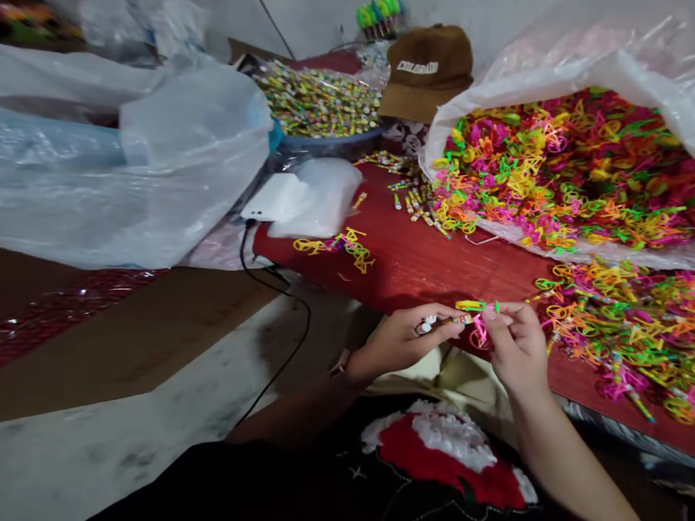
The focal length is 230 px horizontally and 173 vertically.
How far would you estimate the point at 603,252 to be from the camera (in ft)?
1.047

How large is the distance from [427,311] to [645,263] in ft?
1.449

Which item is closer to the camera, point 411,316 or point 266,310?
point 411,316

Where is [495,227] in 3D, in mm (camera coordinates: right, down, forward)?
(301, -93, 407)

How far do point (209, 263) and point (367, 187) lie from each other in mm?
375

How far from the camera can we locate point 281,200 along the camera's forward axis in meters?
0.515

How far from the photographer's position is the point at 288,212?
49.5 centimetres

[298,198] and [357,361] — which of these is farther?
[298,198]

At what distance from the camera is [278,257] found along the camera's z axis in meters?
0.485

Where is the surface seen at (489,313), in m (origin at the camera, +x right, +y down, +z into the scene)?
(0.162, 0.083, 0.230)

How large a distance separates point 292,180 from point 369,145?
0.747ft

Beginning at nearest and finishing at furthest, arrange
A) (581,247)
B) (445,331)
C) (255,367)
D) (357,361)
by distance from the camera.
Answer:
1. (445,331)
2. (357,361)
3. (581,247)
4. (255,367)

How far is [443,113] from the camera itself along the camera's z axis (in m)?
0.329

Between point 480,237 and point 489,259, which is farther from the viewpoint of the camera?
point 480,237

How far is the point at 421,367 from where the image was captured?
1.366ft

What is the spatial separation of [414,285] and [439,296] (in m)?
0.053

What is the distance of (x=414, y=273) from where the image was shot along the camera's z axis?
1.345ft

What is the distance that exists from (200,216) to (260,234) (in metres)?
0.089

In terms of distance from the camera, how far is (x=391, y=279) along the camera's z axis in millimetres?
413

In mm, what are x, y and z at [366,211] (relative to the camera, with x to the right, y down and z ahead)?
(41, -141, 507)

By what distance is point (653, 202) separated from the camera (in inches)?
10.69

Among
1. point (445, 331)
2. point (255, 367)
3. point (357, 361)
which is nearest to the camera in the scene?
point (445, 331)

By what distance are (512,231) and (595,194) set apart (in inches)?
9.33
